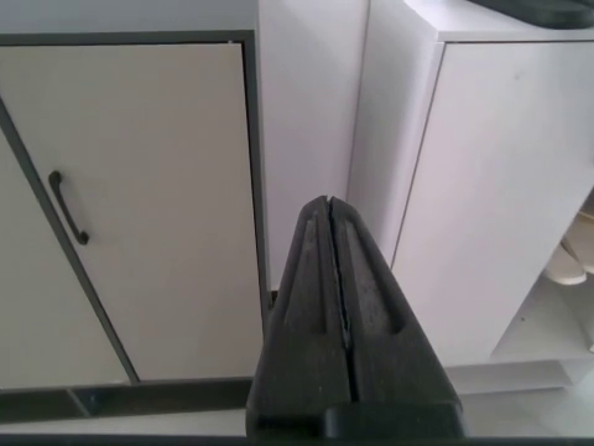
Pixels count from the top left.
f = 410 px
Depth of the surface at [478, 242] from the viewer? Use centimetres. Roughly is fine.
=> 56 cm
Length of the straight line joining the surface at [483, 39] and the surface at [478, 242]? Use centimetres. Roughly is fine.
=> 28 cm
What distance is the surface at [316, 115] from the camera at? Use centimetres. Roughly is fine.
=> 72 cm
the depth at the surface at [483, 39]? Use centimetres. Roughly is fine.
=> 39 cm
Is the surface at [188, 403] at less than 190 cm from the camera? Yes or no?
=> yes
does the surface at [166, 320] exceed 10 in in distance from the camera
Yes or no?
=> yes
